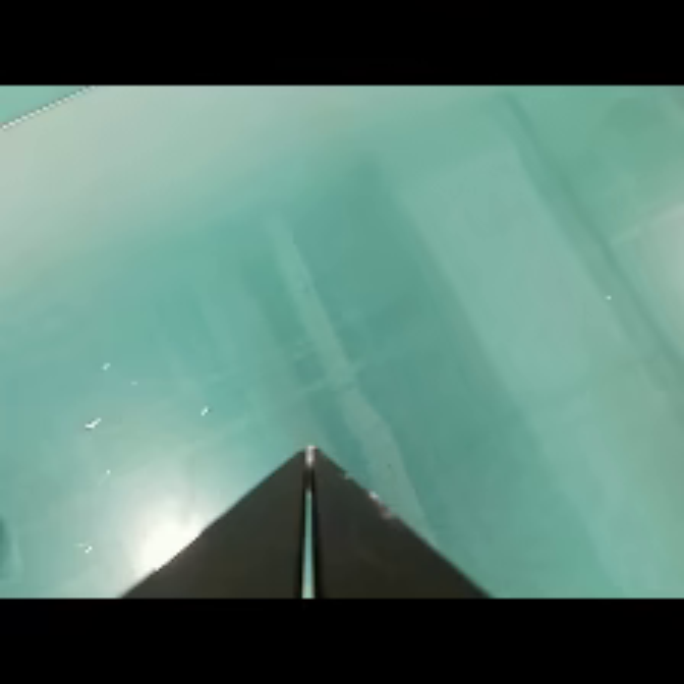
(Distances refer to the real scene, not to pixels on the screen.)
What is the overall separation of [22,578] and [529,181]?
17.19 inches

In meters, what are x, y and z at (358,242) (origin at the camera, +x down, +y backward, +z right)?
(-0.079, -0.520, 0.028)

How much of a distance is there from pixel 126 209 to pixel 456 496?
0.306 metres

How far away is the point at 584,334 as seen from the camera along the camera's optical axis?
1.628ft

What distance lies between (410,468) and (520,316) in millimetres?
130

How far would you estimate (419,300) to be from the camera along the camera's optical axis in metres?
0.507

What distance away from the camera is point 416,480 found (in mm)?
476

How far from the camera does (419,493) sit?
47.4 centimetres

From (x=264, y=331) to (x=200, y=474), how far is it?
10.6 centimetres

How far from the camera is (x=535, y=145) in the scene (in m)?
0.535

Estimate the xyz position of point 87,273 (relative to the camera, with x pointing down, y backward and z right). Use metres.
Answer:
(-0.057, -0.518, -0.164)

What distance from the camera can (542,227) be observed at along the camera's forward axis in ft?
1.699

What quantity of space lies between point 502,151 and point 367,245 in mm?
123

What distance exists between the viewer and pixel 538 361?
1.616 feet

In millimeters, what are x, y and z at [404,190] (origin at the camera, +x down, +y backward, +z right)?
(-118, -529, 62)

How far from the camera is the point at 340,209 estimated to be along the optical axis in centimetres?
52.7

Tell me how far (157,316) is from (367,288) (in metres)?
0.147

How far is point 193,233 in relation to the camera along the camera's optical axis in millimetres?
524
